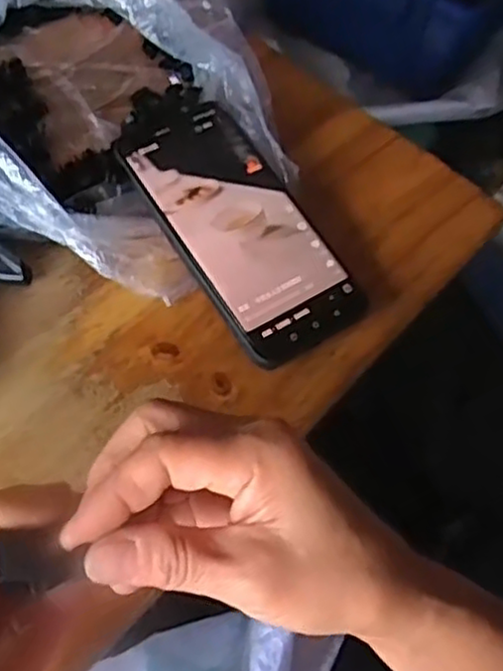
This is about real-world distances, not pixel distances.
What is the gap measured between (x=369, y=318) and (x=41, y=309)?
185mm

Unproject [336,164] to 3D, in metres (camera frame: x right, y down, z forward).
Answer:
(0.054, -0.110, 0.457)

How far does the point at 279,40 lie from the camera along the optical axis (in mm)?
923

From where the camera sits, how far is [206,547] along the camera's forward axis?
0.23 m

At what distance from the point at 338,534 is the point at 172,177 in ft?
0.81

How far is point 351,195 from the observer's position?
452mm

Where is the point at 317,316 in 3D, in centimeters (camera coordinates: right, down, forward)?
(3.6, -1.1, 39.1)

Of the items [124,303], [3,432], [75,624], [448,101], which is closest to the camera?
[75,624]

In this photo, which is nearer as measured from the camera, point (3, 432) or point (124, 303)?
point (3, 432)

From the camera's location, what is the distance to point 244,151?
43.1 cm

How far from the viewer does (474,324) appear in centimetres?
69.6

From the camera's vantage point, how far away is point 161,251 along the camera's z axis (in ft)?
1.32

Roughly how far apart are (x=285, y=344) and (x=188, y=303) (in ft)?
0.20

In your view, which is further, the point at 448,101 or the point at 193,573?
the point at 448,101

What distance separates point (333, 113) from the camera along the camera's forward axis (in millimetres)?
493

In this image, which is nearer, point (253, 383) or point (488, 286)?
point (253, 383)

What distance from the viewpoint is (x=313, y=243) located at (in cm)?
41.0

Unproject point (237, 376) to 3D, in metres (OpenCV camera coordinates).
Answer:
(-0.008, 0.022, 0.373)

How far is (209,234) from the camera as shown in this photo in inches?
15.62

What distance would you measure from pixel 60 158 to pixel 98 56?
10.7 cm

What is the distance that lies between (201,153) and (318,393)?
0.16 meters

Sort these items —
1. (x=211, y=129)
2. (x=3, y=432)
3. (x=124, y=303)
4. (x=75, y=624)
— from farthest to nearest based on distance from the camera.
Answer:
(x=211, y=129) → (x=124, y=303) → (x=3, y=432) → (x=75, y=624)

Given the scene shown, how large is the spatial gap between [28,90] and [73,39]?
64 millimetres
